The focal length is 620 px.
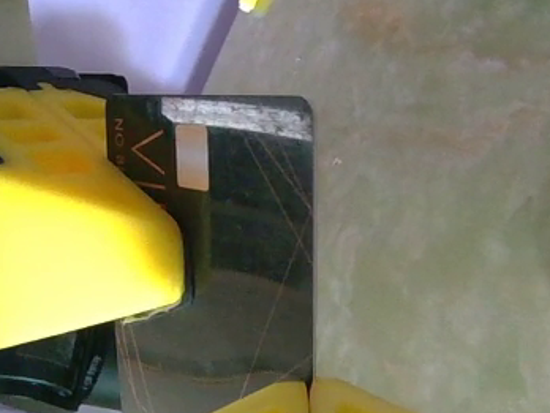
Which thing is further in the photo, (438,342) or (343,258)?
(343,258)

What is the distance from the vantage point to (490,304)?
25.6 cm

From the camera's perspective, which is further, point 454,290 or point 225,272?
point 454,290

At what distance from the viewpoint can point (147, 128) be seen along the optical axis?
0.11 metres

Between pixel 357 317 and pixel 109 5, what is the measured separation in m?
0.52

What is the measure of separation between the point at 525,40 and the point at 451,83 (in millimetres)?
47

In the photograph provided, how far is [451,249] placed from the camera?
0.28 m

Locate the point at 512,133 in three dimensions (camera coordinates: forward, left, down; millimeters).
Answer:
(274, -108, -33)

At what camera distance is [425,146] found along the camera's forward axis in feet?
1.05

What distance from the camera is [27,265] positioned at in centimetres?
10.7

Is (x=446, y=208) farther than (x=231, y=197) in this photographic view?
Yes

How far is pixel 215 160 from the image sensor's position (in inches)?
3.99

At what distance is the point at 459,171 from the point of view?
0.30 meters

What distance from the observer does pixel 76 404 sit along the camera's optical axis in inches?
16.29

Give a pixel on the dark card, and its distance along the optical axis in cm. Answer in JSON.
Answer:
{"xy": [241, 266], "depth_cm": 10.2}

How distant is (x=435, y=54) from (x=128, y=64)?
0.46 m

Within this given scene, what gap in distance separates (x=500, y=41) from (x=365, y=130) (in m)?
0.10

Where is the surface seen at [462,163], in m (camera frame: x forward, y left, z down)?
(0.296, -0.091, -0.021)
